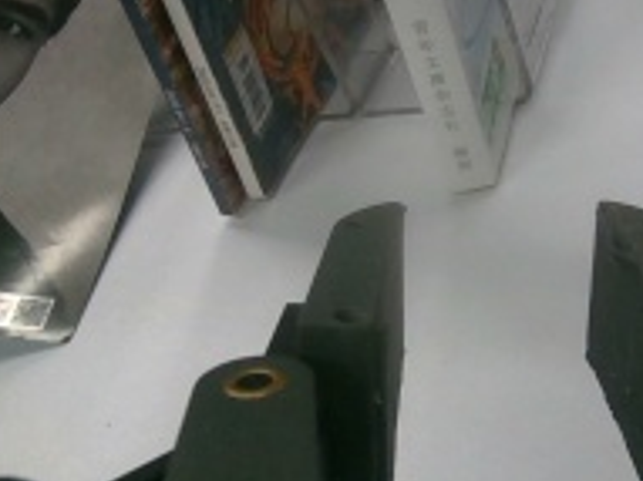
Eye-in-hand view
Give me the depth of pixel (385, 405). In mm, please. Number only.
77
Give me the depth of pixel (365, 270). In mm, please. Number only.
86
Give me the depth of pixel (627, 119). In mm, please. Number only.
247
Give me the depth of pixel (361, 169). In mm, please. Number only.
295
Give me the depth of pixel (314, 432). In mm, please. Number only.
65
Give me the depth of pixel (486, 173). In mm, please. Number only.
250
From where this photo was taken, how far away is pixel (614, 79)? In mm, please. Number only.
264
